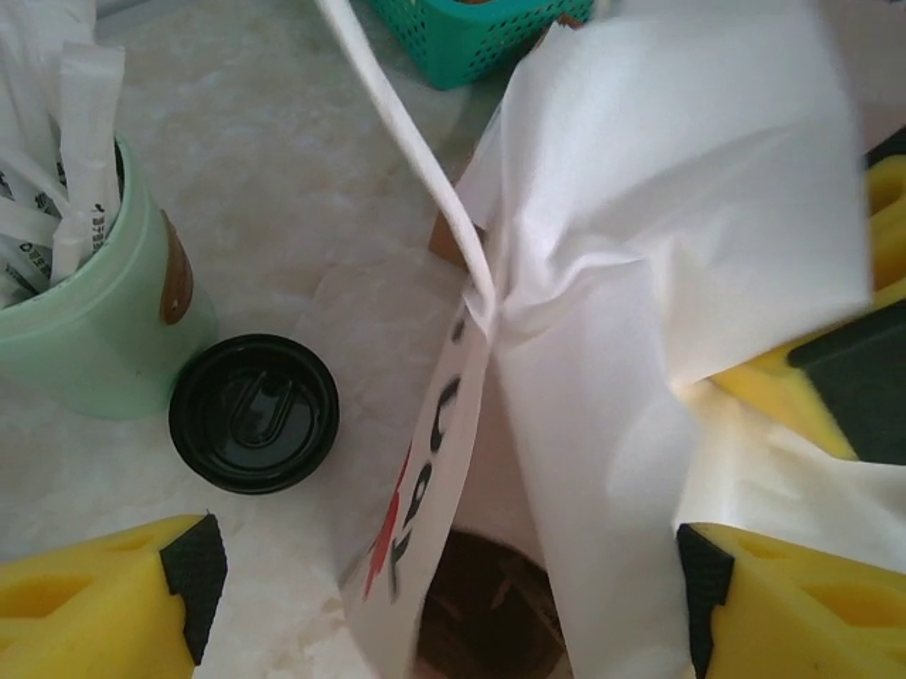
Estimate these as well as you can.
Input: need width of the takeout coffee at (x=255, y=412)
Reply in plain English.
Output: For the takeout coffee at (x=255, y=412), the width is 9 centimeters.
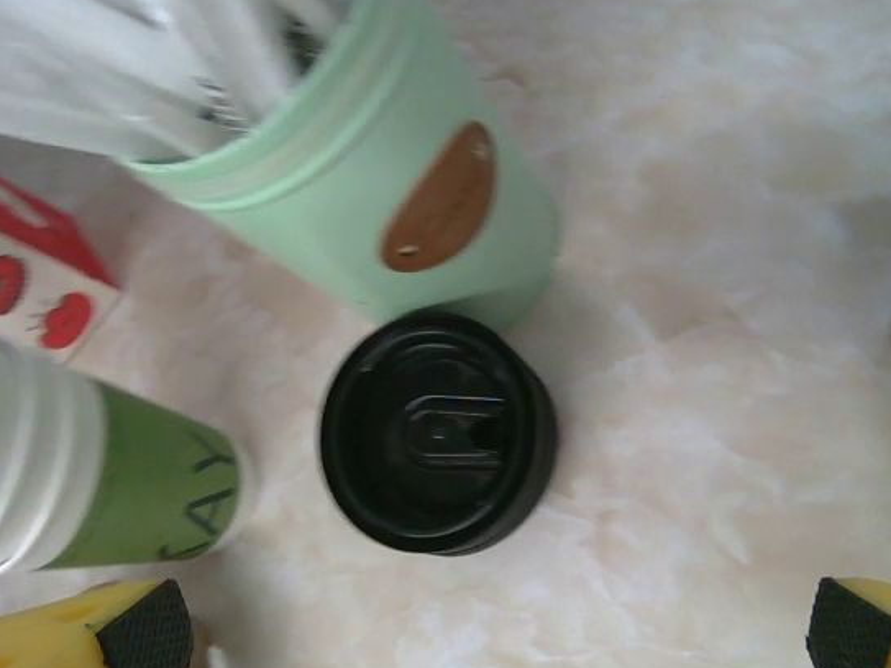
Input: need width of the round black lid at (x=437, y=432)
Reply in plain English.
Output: For the round black lid at (x=437, y=432), the width is 9 centimeters.
